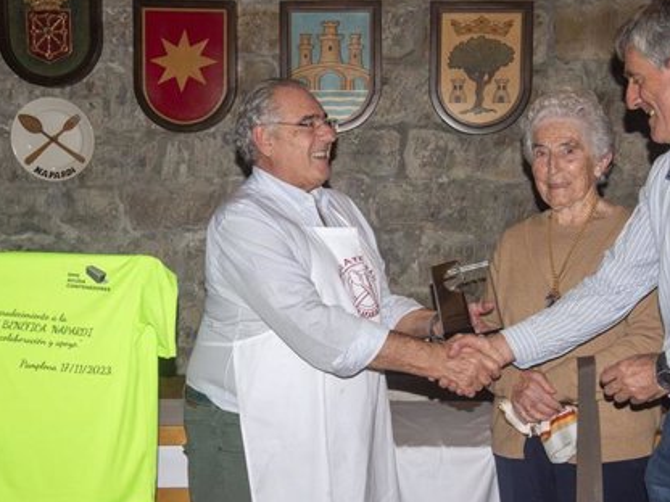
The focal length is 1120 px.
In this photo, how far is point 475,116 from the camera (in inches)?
167

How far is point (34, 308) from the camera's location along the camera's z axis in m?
2.47

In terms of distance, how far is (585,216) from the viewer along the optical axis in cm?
260

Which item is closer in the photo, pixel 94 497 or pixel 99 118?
pixel 94 497

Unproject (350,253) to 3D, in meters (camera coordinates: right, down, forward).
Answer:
(0.04, 0.01, 2.62)

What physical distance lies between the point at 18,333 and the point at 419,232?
2.11 meters

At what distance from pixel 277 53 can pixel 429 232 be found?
2.92 feet

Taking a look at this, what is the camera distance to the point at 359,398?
2.50 m

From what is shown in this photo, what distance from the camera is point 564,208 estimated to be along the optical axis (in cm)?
262

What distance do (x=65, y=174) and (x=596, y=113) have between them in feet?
7.93

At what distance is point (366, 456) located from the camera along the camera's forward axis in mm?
2499

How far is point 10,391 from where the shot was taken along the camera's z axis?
2.47 meters

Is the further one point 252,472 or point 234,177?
point 234,177

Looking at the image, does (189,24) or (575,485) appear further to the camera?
(189,24)

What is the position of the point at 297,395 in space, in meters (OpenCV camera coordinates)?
(-0.08, 0.31, 2.43)

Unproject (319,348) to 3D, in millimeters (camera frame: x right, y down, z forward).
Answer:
(-33, 208, 2376)

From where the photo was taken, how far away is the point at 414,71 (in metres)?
4.26

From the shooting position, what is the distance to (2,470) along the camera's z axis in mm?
2487

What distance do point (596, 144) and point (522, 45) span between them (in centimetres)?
169

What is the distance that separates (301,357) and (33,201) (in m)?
2.28

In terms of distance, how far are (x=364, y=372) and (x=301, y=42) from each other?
2030 mm
